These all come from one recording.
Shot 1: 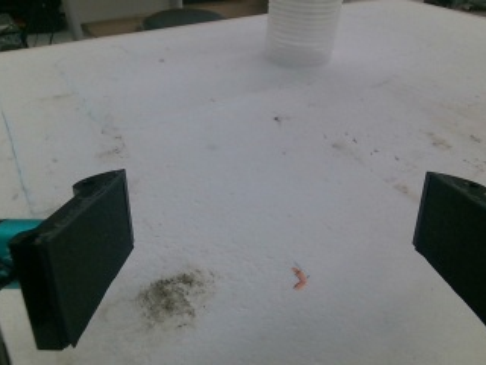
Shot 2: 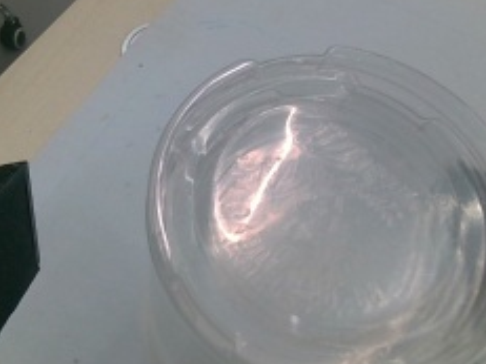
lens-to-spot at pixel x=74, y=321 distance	22 cm.
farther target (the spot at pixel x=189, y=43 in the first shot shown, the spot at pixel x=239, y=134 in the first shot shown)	The spot at pixel x=189, y=43 in the first shot shown.
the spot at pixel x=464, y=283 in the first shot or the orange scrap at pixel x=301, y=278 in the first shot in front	The spot at pixel x=464, y=283 in the first shot.
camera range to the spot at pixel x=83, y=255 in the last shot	24 cm.
